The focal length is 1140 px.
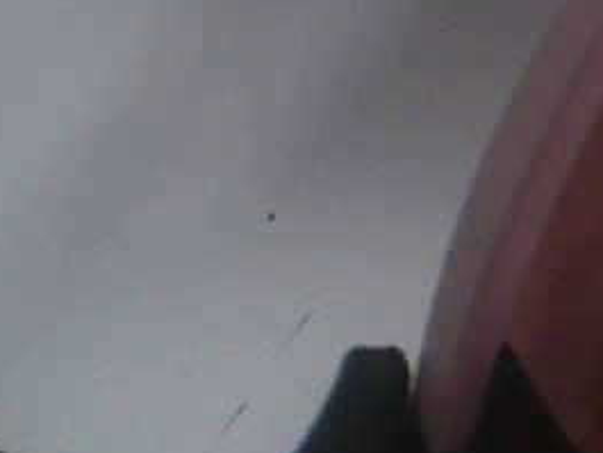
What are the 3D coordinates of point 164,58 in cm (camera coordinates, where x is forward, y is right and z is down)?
(21.6, -2.6, -3.2)

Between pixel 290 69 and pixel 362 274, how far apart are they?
0.155 ft

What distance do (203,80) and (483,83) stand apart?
0.187 ft

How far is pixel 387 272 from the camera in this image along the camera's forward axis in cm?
24.1

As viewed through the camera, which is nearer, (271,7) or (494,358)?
(494,358)

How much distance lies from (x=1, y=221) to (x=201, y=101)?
43 mm

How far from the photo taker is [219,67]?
21.9cm

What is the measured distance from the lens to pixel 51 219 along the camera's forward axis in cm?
22.4

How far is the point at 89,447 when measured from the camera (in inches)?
9.57

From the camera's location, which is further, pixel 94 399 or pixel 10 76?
pixel 94 399

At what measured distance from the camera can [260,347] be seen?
242 millimetres

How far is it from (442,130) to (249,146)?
40mm

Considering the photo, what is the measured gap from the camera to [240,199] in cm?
22.9

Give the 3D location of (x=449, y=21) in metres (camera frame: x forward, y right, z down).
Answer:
(0.224, 0.029, -0.041)

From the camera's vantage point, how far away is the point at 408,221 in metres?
0.238

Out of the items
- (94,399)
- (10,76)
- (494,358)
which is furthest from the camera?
(94,399)

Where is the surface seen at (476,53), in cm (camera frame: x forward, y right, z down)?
(22.7, 3.5, -3.5)

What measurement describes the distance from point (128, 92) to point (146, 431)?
0.072 metres

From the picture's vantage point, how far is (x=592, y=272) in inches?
4.72

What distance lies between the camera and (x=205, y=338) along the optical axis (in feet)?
0.784

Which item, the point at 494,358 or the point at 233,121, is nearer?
the point at 494,358

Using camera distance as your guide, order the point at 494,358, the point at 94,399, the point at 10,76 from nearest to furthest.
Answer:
the point at 494,358
the point at 10,76
the point at 94,399

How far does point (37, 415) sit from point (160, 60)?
76mm
